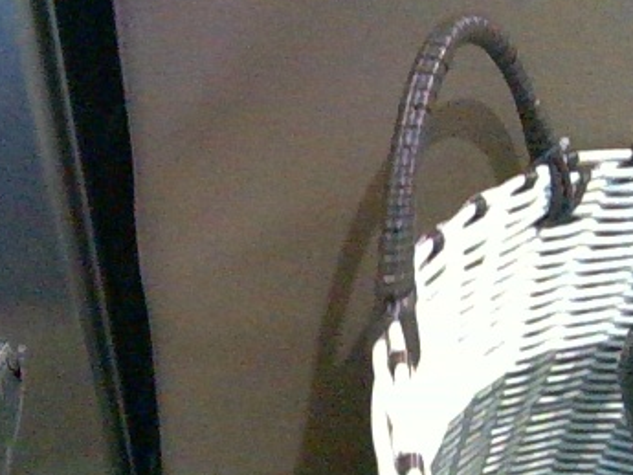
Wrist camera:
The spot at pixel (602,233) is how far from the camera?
roughly 32.5 centimetres
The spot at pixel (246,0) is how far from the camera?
roughly 27.1 centimetres
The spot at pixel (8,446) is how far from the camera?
roughly 9.9 centimetres
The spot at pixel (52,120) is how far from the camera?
roughly 28.2 centimetres
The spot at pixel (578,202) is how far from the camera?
roughly 31.4 centimetres
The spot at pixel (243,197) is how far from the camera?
roughly 31.8 centimetres
